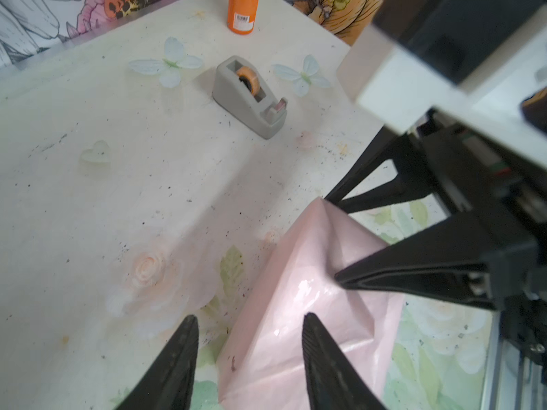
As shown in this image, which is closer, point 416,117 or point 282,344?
point 416,117

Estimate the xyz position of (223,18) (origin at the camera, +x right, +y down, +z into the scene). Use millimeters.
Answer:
(-101, -348, 441)

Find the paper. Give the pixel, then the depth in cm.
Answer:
(290,319), 14.0 cm

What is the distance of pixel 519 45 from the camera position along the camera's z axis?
73 mm

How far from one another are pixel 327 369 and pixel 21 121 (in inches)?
16.34

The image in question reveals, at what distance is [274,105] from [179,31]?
0.237 metres

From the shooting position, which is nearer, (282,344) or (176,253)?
(282,344)

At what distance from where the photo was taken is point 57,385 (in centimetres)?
19.0

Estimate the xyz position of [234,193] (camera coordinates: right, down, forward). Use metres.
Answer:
(-0.055, -0.015, 0.306)

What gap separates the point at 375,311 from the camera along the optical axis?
153 mm

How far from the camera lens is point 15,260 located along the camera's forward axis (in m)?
0.212

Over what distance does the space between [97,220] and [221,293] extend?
162 millimetres

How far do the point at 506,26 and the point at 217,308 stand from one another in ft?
0.878

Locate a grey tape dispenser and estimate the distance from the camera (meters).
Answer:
(249, 96), 0.327 meters

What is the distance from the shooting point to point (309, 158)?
365mm

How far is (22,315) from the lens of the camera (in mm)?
199

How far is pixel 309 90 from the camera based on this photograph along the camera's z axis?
42.4 cm

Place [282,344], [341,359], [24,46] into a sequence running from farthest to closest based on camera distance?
[24,46]
[282,344]
[341,359]

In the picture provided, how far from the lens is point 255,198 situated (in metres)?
0.312
